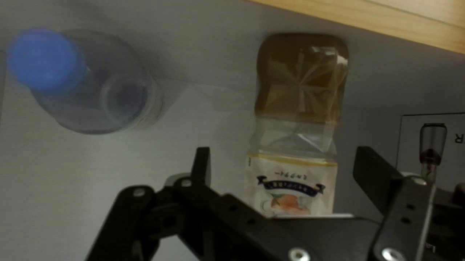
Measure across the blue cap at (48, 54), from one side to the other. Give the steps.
Actual size ≈ 3.0 cm
Edge pixels: (42, 91), (52, 31)
Size in pixels = sqrt((52 - 42)^2 + (91 - 31)^2) = 61 px
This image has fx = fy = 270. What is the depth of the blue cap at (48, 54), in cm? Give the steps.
Distance from the camera = focal length * actual size / size in pixels = 270 * 3.0 / 61 = 13.3 cm
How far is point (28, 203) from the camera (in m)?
0.346
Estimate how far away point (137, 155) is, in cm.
37.4
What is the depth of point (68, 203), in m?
0.357
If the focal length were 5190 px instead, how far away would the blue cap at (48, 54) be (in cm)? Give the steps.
Distance from the camera = focal length * actual size / size in pixels = 5190 * 3.0 / 61 = 255.2 cm
